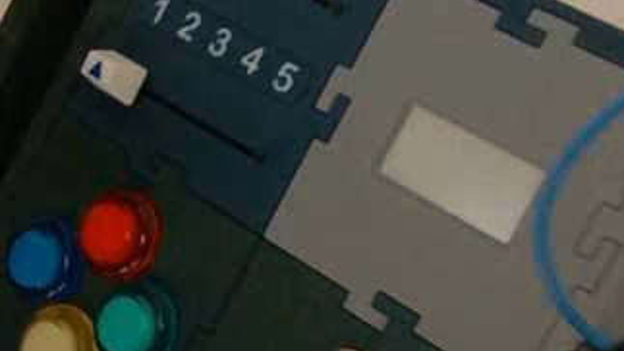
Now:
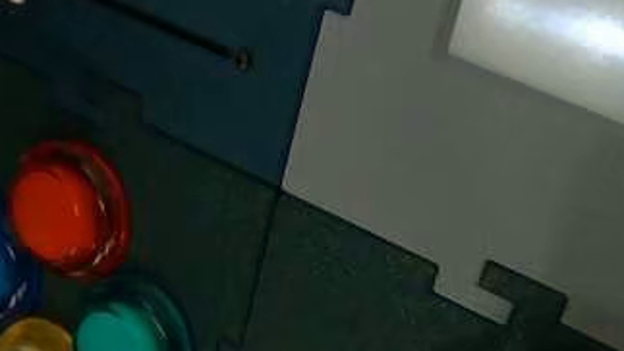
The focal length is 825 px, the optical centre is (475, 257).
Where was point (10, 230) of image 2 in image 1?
[72, 241]
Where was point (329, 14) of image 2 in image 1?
[316, 141]
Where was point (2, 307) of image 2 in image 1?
[47, 292]
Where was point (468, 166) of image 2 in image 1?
[377, 235]
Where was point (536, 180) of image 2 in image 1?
[414, 247]
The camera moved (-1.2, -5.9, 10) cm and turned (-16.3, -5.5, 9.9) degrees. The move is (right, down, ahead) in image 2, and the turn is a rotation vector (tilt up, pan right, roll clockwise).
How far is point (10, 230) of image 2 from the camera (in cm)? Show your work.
Same point in image 1: (72, 241)
Lens distortion: small
Corrected for the turn = (72, 241) rotated by (16.3, 5.5, -9.9) degrees = (137, 69)
Parallax in y = 69 - 230 = -161 px
Pixels from centre = 69 - 257 = -188 px
Depth = (focal length * move down - pixels from centre * move ahead) / parallax = (825 * (-5.9) - (-188) * 10) / (-161) = (-4867.5 - (-1880)) / (-161) = -2987.5 / (-161) = 18.6 cm
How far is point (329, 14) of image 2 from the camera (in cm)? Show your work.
Same point in image 1: (316, 141)
Lens distortion: small
Corrected for the turn = (316, 141) rotated by (16.3, 5.5, -9.9) degrees = (348, -85)
Parallax in y = -85 - 14 = -99 px
Pixels from centre = -85 - 257 = -342 px
Depth = (focal length * move down - pixels from centre * move ahead) / parallax = (825 * (-5.9) - (-342) * 10) / (-99) = (-4867.5 - (-3420)) / (-99) = -1447.5 / (-99) = 14.6 cm
